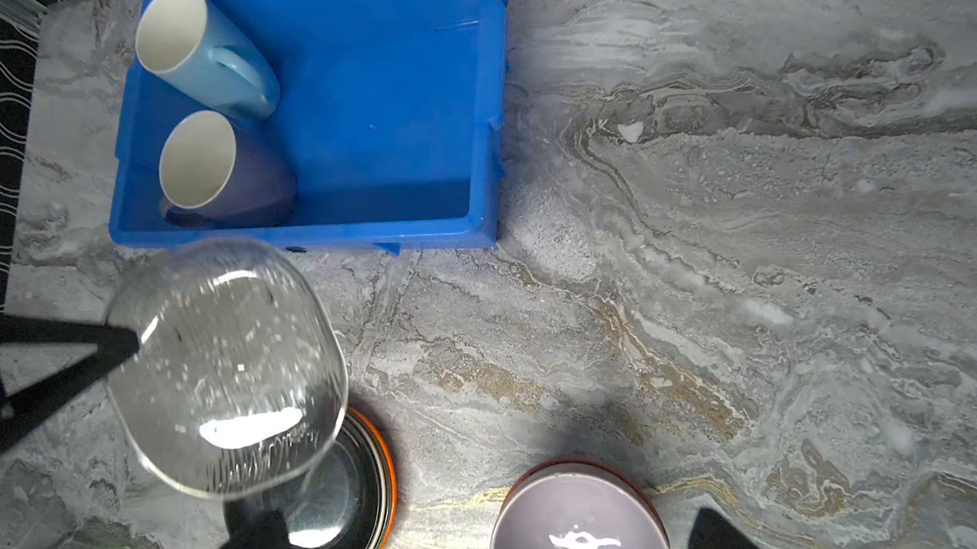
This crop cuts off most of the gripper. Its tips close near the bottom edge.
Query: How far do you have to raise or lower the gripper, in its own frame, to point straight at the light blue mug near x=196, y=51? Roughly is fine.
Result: Move the gripper 4 inches up.
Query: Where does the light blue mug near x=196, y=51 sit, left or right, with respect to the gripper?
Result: My answer: left.
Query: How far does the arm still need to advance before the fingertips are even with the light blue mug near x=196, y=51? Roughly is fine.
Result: Around 14 inches forward.
